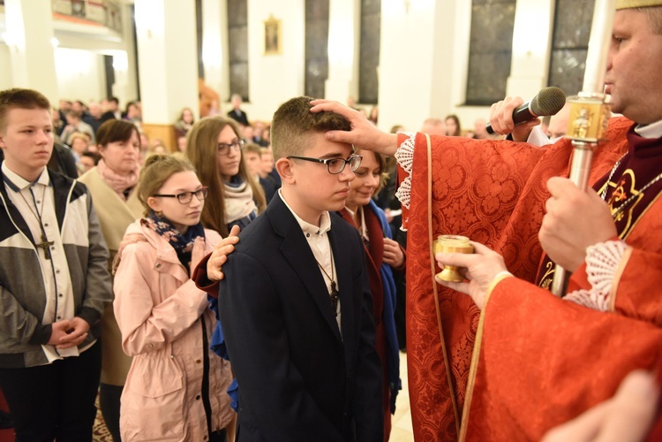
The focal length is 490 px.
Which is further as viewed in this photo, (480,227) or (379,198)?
(379,198)

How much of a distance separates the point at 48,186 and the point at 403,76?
7574 millimetres

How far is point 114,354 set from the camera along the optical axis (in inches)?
102

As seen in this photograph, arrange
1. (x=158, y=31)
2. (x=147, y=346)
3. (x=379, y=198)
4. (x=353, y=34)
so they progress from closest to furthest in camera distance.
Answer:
(x=147, y=346)
(x=379, y=198)
(x=158, y=31)
(x=353, y=34)

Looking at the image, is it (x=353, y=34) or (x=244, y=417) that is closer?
(x=244, y=417)

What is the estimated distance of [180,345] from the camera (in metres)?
2.13

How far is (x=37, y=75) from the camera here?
38.3 ft

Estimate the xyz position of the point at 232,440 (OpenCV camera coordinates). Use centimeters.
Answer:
(-51, 114, 257)

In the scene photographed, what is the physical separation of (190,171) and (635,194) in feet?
6.06

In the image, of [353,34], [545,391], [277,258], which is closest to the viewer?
[545,391]

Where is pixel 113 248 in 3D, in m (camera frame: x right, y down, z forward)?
(-1.23, 0.16, 2.79)

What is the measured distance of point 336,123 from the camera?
1666 mm

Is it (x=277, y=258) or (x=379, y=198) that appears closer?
(x=277, y=258)

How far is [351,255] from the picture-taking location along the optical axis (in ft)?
5.74

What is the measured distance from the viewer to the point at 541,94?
147 centimetres

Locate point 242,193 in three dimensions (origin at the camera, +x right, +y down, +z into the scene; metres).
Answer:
(-0.52, -0.16, 2.88)

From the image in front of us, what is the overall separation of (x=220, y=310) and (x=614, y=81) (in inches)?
48.9

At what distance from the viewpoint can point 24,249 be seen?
221cm

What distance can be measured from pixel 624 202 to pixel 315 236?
931mm

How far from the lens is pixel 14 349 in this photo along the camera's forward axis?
7.10 feet

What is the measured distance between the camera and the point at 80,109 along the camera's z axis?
1153 centimetres

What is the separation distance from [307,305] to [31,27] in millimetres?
12936

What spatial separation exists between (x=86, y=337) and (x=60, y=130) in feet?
32.9
